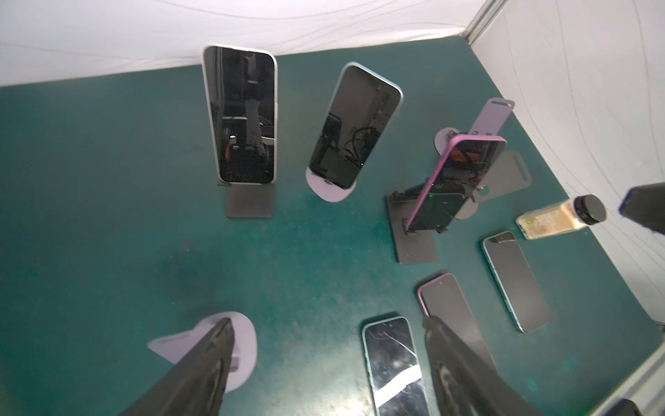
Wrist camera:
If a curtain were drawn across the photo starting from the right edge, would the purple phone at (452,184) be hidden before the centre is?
yes
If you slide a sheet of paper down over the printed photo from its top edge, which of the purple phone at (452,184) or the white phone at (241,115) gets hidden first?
the white phone
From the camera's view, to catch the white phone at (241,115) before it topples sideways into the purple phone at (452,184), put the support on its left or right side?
right
